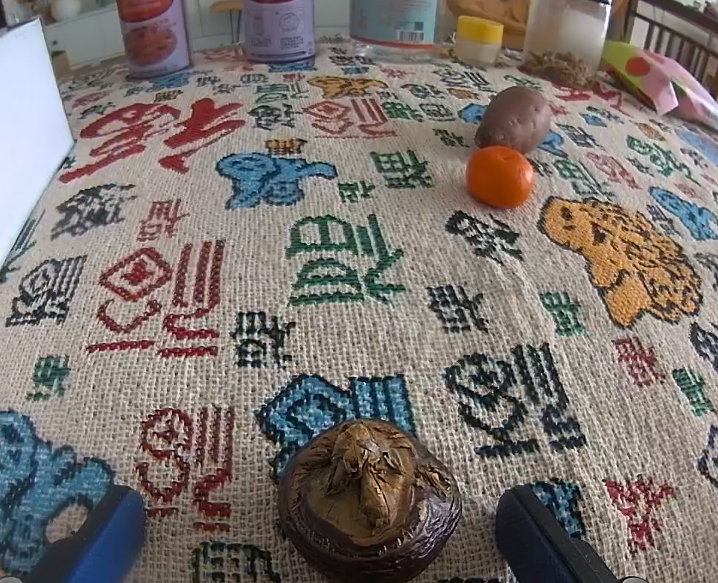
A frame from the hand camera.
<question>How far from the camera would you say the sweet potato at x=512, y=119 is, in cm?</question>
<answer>23.4 cm</answer>
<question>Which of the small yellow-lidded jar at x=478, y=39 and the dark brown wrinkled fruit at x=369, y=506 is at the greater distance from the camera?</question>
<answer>the small yellow-lidded jar</answer>
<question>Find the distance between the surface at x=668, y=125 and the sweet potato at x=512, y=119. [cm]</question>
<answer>29.7 cm</answer>
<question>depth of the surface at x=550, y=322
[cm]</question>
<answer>16.2 cm</answer>
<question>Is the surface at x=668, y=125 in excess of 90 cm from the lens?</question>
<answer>no</answer>
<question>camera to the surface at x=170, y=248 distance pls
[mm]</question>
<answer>182 mm</answer>
